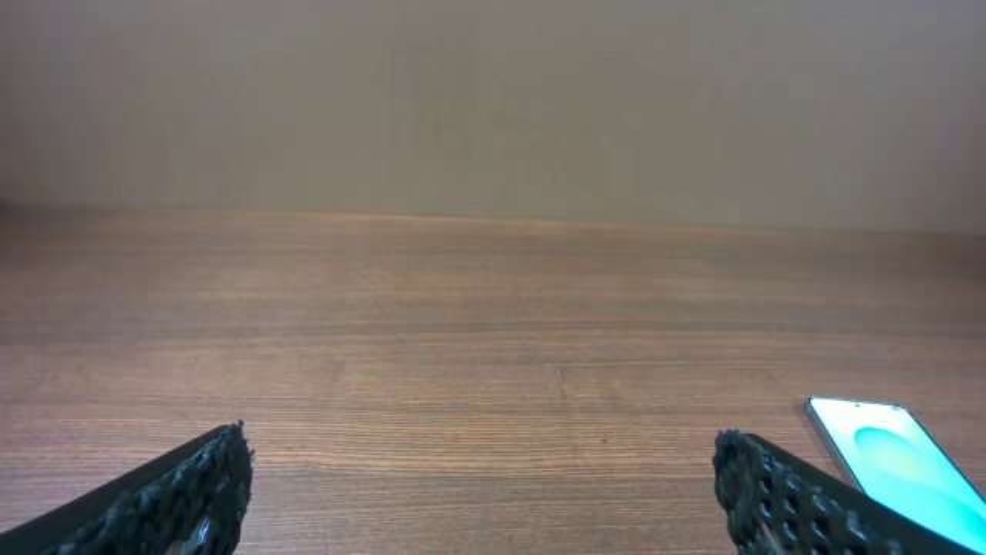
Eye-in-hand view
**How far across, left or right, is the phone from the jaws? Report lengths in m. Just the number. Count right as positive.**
+0.253

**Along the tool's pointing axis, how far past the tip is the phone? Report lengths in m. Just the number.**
0.162

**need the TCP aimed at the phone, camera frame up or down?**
down

